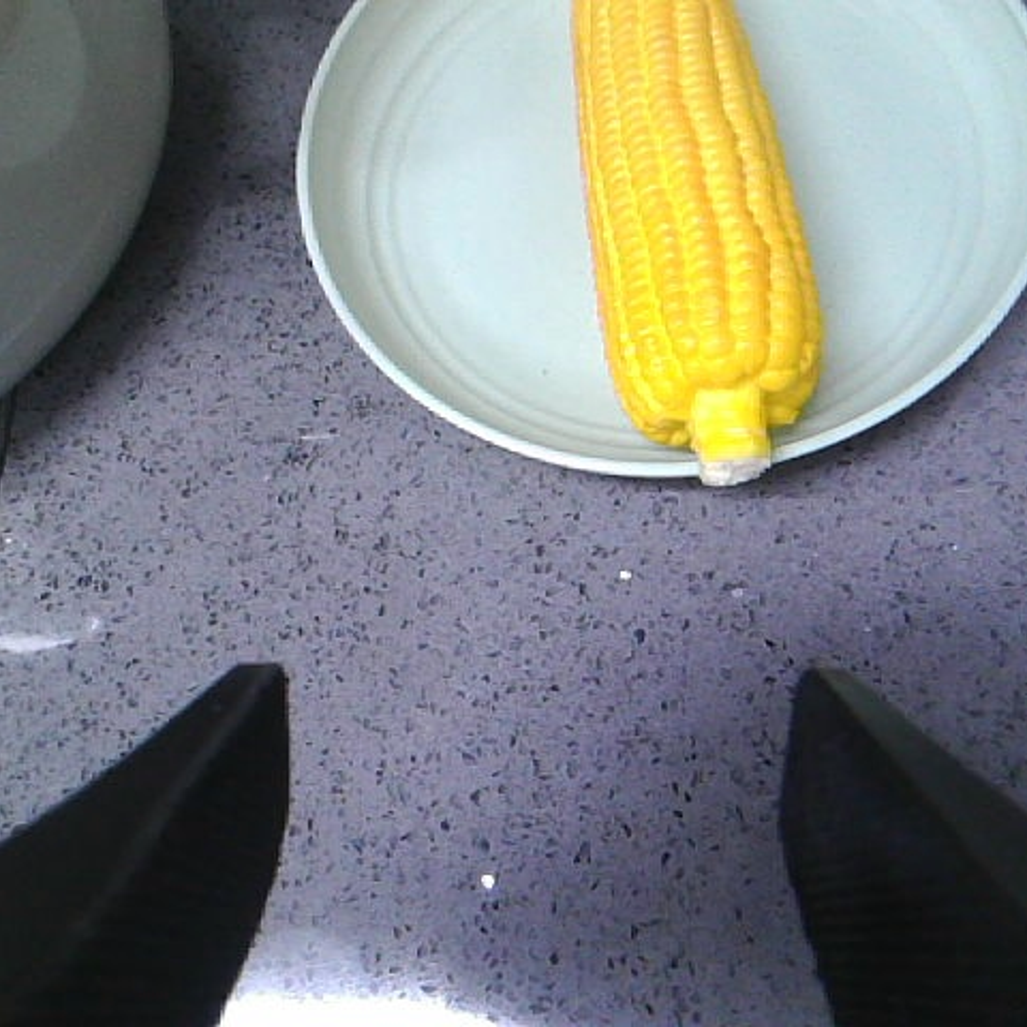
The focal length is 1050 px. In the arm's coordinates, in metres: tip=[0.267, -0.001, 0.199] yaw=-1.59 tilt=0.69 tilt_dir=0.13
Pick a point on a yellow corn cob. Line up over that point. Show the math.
Yellow corn cob: at (709, 311)
Where the gripper would land: (604, 783)
Error right in the picture ≈ 0.024 m
Error up in the picture ≈ 0.094 m
Picture right, in the arm's axes = (cos(yaw), sin(yaw)) = (cos(-1.59), sin(-1.59)) = (-0.019, -1.000)
Picture up, in the arm's axes = (-sin(yaw), cos(yaw)) = (1.000, -0.019)
Move = error right · picture right + error up · picture up = 0.024 · (-0.019, -1.000) + 0.094 · (1.000, -0.019) = (0.094, -0.026) m
Target = tip + move = (0.267, -0.001) + (0.094, -0.026) = (0.361, -0.027) m
Distance to move = √(0.094² + (-0.026)²) = 0.098 m
Lined up before moving (within 0.02 m)? 0.098 ≥ 0.02, so no
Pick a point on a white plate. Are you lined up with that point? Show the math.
White plate: at (918, 108)
Where the gripper would land: (604, 783)
Error right in the picture ≈ 0.085 m
Error up in the picture ≈ 0.178 m
Picture right, in the arm's axes = (cos(yaw), sin(yaw)) = (cos(-1.59), sin(-1.59)) = (-0.019, -1.000)
Picture up, in the arm's axes = (-sin(yaw), cos(yaw)) = (1.000, -0.019)
Move = error right · picture right + error up · picture up = 0.085 · (-0.019, -1.000) + 0.178 · (1.000, -0.019) = (0.176, -0.088) m
Target = tip + move = (0.267, -0.001) + (0.176, -0.088) = (0.443, -0.089) m
Distance to move = √(0.176² + (-0.088)²) = 0.197 m
Lined up (within 0.02 m)? 0.197 ≥ 0.02, so no
